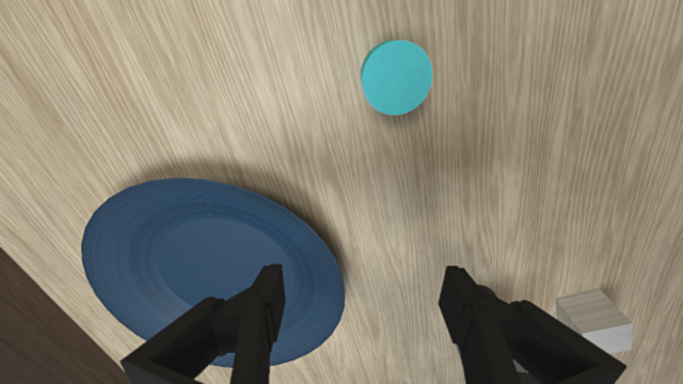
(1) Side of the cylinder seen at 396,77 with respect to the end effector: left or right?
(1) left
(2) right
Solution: (2)
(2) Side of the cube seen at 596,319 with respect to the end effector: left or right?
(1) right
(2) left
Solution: (1)
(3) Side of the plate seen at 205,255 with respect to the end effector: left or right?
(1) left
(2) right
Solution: (1)
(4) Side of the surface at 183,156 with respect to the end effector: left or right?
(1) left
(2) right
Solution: (1)
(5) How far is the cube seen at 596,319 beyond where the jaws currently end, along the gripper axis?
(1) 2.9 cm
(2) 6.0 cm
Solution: (2)
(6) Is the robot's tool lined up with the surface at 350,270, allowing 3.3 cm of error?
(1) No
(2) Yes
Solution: (1)
